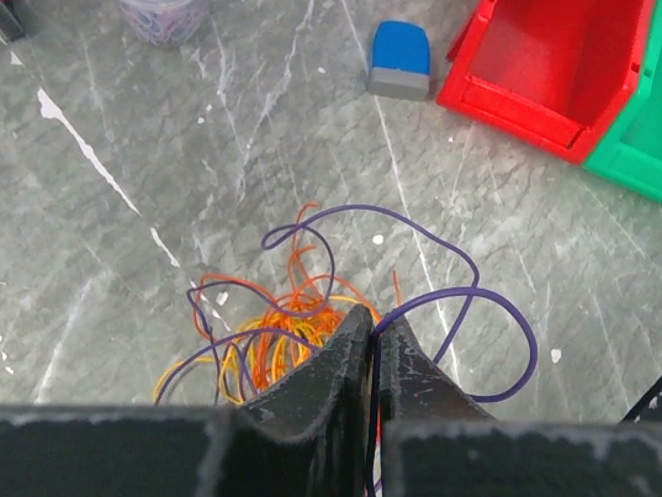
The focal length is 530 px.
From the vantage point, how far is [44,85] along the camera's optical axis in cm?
36.6

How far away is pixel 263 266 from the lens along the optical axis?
1.196ft

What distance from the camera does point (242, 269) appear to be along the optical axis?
1.190 feet

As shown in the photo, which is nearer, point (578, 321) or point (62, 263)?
point (62, 263)

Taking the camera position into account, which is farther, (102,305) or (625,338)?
(625,338)

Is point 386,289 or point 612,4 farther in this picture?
point 612,4

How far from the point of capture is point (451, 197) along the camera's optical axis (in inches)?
15.36

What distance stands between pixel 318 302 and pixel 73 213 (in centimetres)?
16.3

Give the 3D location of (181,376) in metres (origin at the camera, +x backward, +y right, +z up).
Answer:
(-0.348, -0.092, -0.081)

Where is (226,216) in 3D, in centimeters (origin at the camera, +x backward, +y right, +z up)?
(-36.8, -6.8, 2.1)

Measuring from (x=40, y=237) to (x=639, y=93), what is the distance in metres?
0.399

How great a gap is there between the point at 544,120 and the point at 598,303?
0.149 metres

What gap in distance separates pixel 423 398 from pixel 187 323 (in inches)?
11.46

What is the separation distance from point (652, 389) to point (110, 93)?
1.476 ft

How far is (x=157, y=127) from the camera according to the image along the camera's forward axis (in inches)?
14.59

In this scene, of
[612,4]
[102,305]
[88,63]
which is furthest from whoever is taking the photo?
[612,4]

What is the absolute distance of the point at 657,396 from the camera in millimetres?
386

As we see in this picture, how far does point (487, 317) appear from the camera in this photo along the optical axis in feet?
1.241

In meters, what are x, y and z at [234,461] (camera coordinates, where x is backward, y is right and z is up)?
(-0.036, -0.006, -0.014)

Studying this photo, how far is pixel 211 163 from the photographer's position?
0.372m

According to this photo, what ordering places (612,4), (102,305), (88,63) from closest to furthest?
(102,305) → (88,63) → (612,4)

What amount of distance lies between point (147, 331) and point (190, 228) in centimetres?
7.0

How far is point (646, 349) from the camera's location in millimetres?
391
